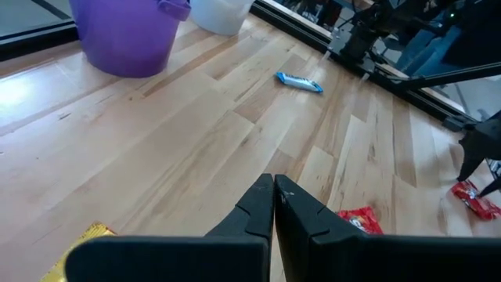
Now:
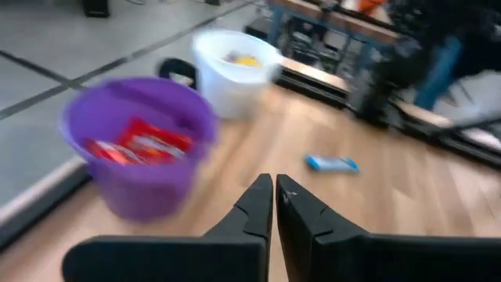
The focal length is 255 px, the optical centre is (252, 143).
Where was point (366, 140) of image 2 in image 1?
[338, 78]
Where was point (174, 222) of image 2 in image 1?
[144, 83]
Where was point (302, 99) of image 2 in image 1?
[287, 37]
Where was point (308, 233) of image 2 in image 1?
on the gripper
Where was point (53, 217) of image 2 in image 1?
[37, 53]
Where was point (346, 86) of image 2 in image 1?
[332, 37]
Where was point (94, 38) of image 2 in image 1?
out of view
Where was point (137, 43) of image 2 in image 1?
out of view
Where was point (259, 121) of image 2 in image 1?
[241, 41]
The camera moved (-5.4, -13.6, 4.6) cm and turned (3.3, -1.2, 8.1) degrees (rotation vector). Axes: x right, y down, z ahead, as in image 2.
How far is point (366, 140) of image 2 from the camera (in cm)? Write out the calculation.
Match in image 1: (338, 78)
Lens distortion: small
With the camera's turn undone = (338, 78) rotated by (-3.3, 1.2, -8.1) degrees = (334, 81)
Disparity in y = 81 − 140 = -59 px
Pixels from centre = 81 − 143 = -62 px
Depth = (focal length × move down − pixels from centre × move ahead) / disparity = (255 × (-13.6) − (-62) × 4.6) / (-59) = (-3468 − (-285.2)) / (-59) = -3182.8 / (-59) = 53.9 cm
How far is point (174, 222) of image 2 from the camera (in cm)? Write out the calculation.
Match in image 1: (144, 83)
Lens distortion: small
With the camera's turn undone = (144, 83) rotated by (-3.3, 1.2, -8.1) degrees = (145, 114)
Disparity in y = 114 − 222 = -108 px
Pixels from centre = 114 − 143 = -29 px
Depth = (focal length × move down − pixels from centre × move ahead) / disparity = (255 × (-13.6) − (-29) × 4.6) / (-108) = (-3468 − (-133.4)) / (-108) = -3334.6 / (-108) = 30.9 cm
